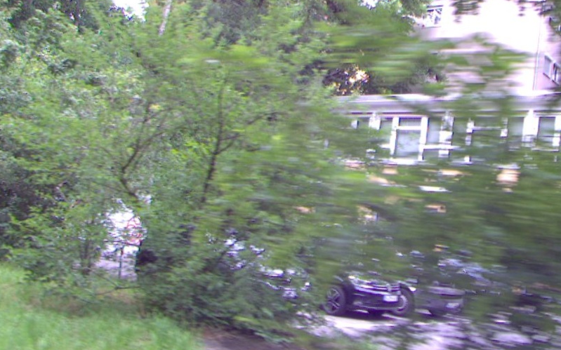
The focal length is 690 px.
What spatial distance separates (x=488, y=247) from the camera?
109 inches

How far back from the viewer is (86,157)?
9346 millimetres

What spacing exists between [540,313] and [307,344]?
223 inches

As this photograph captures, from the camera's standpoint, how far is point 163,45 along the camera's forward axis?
9411 millimetres

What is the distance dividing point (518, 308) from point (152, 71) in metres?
7.66

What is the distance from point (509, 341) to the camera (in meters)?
3.14

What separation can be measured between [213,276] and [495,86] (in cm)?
652

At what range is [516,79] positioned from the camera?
1950 mm

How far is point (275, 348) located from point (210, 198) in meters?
1.85

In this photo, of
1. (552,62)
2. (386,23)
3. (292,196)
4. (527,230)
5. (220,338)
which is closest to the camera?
(552,62)

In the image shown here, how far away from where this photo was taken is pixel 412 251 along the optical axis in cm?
264

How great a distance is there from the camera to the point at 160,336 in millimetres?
7113

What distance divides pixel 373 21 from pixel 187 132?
27.7ft

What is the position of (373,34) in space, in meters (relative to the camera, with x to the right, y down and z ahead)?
(0.34, -0.48, 2.49)

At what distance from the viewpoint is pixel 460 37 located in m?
1.93

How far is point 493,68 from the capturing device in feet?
6.81

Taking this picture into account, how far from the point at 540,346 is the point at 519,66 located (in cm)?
163

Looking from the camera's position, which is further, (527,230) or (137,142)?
(137,142)

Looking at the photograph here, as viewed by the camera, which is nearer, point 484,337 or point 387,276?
point 387,276

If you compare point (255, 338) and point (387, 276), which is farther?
point (255, 338)

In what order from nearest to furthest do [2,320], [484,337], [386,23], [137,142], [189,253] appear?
[386,23], [484,337], [2,320], [189,253], [137,142]

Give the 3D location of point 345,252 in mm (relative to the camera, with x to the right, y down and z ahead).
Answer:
(236, 267, 2453)

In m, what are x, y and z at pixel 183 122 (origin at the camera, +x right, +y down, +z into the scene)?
(-1.35, -0.71, 10.31)
